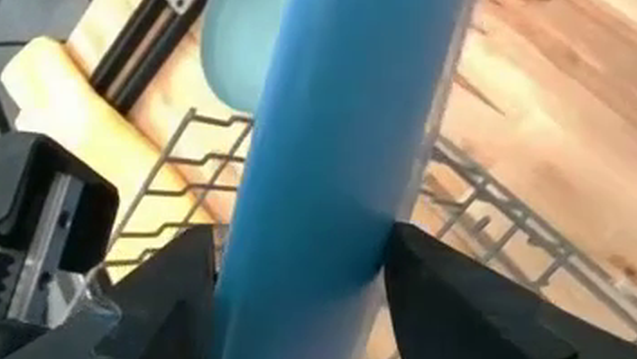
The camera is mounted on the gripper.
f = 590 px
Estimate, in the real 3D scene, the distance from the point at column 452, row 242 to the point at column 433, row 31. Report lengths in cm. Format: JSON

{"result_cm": 39.7}

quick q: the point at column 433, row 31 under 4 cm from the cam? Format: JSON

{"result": false}

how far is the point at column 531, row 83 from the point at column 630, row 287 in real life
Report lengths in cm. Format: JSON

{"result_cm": 15.7}

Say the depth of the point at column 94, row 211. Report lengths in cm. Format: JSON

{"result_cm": 17.5}

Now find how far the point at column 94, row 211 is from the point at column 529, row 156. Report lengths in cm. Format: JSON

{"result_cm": 35.6}

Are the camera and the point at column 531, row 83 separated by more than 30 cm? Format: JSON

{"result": true}

